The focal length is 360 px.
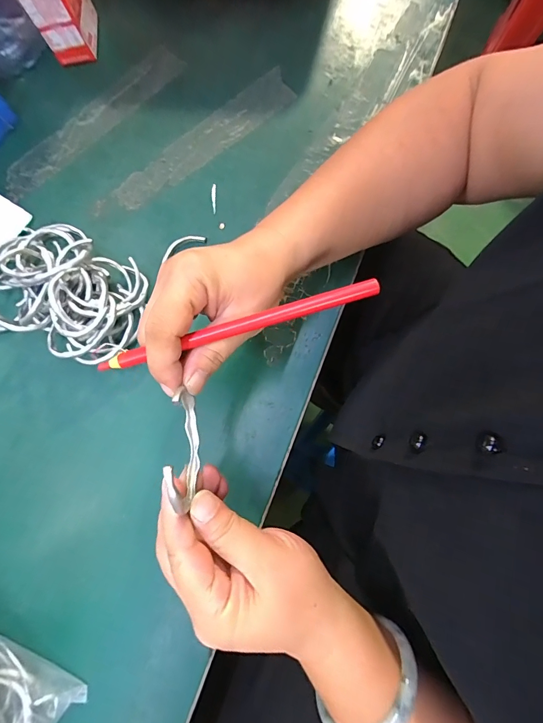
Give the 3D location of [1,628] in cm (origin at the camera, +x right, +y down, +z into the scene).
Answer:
(-21.0, 20.6, 27.6)

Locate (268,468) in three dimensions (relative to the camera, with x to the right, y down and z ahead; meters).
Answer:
(-0.004, 0.084, 0.292)

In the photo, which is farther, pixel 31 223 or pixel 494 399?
pixel 31 223

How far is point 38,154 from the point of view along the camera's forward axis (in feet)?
1.167

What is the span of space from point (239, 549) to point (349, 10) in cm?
48.9

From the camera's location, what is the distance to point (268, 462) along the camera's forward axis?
11.53 inches

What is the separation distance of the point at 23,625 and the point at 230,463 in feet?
0.663

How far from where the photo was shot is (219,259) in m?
0.200

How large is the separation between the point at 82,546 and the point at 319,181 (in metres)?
0.336

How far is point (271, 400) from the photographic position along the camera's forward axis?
0.987ft

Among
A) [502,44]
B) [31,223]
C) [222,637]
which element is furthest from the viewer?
[502,44]

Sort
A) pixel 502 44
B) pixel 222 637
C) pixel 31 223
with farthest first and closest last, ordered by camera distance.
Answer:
1. pixel 502 44
2. pixel 31 223
3. pixel 222 637

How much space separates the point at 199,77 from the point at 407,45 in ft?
0.680

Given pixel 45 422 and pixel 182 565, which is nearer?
pixel 182 565

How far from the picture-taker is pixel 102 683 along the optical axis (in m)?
0.274

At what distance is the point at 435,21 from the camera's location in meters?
0.352

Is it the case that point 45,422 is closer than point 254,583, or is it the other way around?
point 254,583

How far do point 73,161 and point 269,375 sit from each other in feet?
0.969

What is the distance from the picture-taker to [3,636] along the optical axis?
275 mm

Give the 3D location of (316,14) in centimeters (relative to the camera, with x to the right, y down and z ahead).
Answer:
(4.5, -36.3, 37.1)

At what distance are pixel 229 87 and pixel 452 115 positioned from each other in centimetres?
22.3

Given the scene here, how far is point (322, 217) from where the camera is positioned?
0.237 metres

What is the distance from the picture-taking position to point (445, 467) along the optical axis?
196mm
